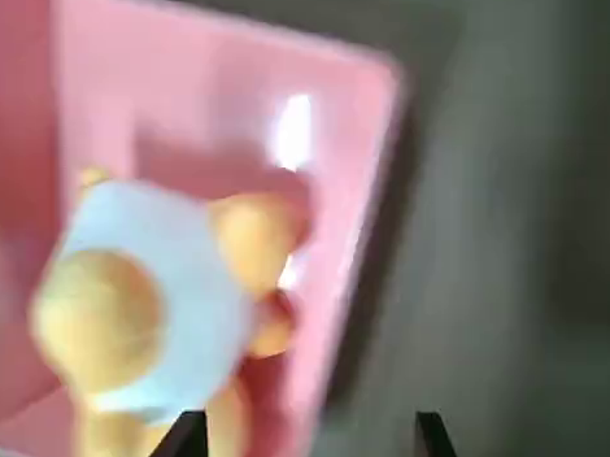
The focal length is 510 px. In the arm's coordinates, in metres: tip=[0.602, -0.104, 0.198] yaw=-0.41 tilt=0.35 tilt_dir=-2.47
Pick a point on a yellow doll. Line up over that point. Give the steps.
Yellow doll: at (148, 321)
Spot straight below the gripper: (381, 221)
Error right in the picture ≈ -0.104 m
Error up in the picture ≈ -0.019 m
Picture right, in the arm's axes = (cos(yaw), sin(yaw)) = (cos(-0.41), sin(-0.41)) = (0.917, -0.399)
Picture up, in the arm's axes = (-sin(yaw), cos(yaw)) = (0.399, 0.917)
Move = error right × picture right + error up × picture up = -0.104 × (0.917, -0.399) + (-0.019) × (0.399, 0.917) = (-0.103, 0.024) m
Goal = tip + move = (0.602, -0.104) + (-0.103, 0.024) = (0.499, -0.080) m
Distance to move = √((-0.103)² + 0.024²) = 0.106 m
Lined up before the move (within 0.02 m)? 0.106 ≥ 0.02, so no
